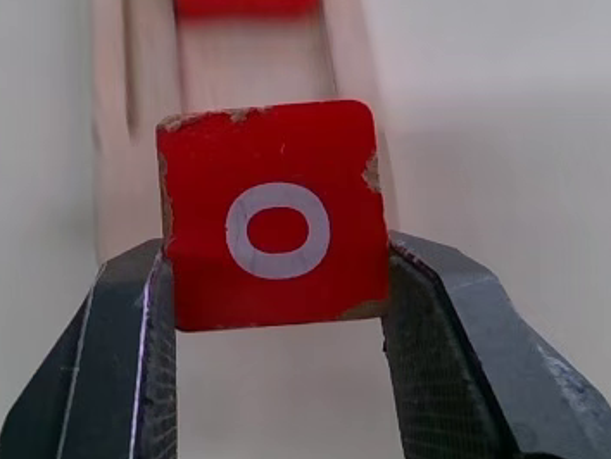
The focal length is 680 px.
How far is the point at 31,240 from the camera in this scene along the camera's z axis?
13.0cm

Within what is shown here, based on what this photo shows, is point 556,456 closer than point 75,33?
Yes

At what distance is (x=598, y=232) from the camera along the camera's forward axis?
147 mm

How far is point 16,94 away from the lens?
0.140 m

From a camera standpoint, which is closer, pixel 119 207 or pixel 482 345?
pixel 482 345

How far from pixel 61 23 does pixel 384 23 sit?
7.3cm

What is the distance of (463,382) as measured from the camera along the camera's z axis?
6.9 centimetres

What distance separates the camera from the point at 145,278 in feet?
0.276

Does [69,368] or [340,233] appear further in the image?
[340,233]

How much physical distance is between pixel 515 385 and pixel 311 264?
0.123ft

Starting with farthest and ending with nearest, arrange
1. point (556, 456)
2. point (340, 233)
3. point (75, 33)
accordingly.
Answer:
point (75, 33)
point (340, 233)
point (556, 456)

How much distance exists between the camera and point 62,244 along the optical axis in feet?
0.427

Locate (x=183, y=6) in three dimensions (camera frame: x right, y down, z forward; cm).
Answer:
(-2.7, -5.0, 14.9)

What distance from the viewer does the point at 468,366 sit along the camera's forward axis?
0.227ft

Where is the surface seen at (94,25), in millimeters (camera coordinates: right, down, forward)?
(-47, -46, 147)

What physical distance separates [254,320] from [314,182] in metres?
0.022

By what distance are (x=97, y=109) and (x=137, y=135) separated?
0.036ft

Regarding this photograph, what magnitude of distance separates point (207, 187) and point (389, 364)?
0.037m

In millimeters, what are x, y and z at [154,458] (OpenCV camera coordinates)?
(-14, 22, 64)

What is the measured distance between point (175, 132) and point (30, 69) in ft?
0.202

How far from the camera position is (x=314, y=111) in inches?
4.01

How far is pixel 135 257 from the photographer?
0.094 metres

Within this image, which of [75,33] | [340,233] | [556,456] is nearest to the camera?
[556,456]
